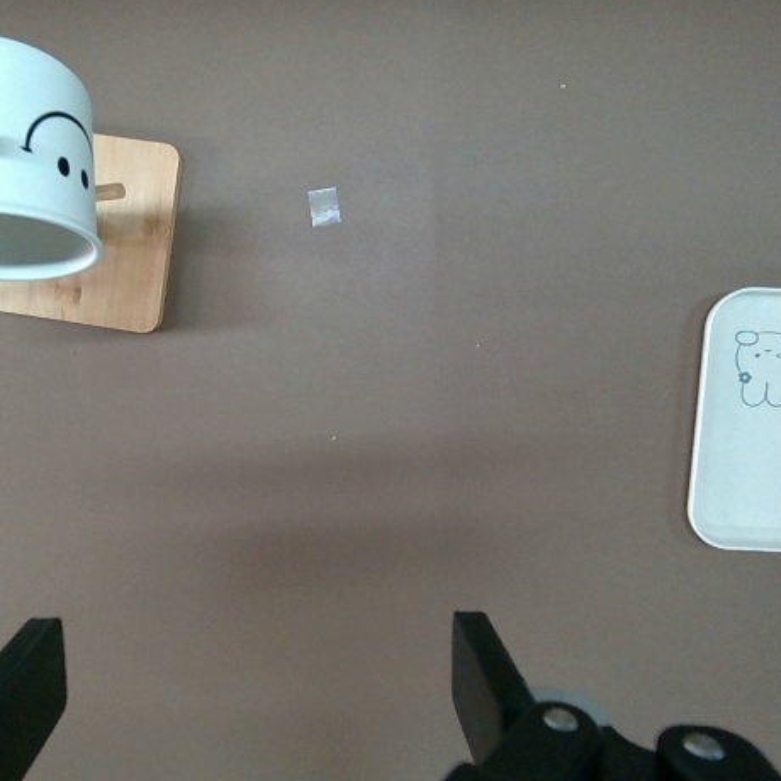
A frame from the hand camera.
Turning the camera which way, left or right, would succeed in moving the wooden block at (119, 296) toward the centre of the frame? left
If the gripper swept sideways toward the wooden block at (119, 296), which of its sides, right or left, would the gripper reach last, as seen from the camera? left
